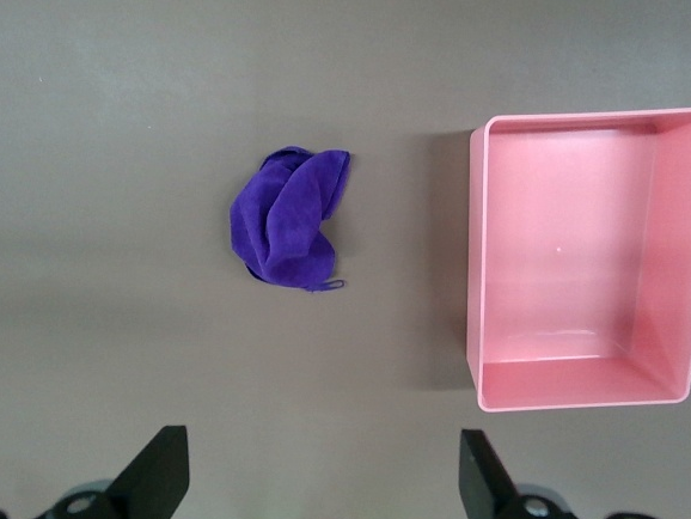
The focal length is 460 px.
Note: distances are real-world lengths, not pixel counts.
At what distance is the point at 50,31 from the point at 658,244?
0.742m

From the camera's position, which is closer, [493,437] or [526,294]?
[526,294]

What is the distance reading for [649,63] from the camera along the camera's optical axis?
1.690ft

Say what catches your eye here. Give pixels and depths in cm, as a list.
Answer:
- empty pink bin (476, 256): 50.9 cm
- purple cloth (291, 218): 49.8 cm

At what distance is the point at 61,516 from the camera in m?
0.101

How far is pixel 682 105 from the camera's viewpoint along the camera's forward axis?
52.4cm

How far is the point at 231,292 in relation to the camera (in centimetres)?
59.5

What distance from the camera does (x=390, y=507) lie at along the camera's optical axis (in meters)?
0.669

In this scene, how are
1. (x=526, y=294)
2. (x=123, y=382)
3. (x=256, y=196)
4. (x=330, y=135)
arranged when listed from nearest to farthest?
(x=256, y=196)
(x=330, y=135)
(x=526, y=294)
(x=123, y=382)

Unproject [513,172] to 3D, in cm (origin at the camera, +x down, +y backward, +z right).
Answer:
(-10.3, -54.6, 20.0)

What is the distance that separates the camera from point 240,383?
2.052 ft

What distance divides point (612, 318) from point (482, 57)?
1.203 ft

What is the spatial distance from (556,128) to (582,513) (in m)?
0.556

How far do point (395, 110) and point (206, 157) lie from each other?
0.750ft

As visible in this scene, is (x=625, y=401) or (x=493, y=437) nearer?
(x=625, y=401)

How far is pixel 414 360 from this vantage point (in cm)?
61.1

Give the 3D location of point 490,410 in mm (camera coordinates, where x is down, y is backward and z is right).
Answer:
(171, -512, 164)

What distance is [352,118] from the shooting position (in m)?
0.540
